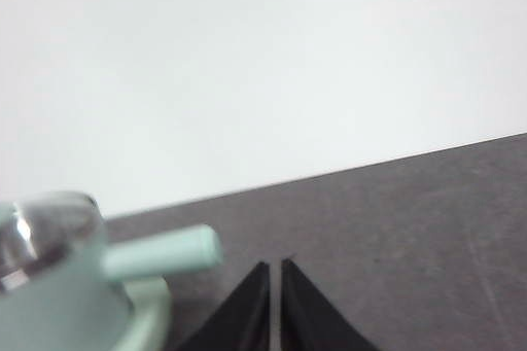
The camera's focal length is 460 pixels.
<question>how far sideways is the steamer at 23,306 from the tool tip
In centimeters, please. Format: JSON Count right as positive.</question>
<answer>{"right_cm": -15.3}</answer>
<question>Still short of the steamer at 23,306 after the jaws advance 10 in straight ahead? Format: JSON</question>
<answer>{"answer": false}</answer>
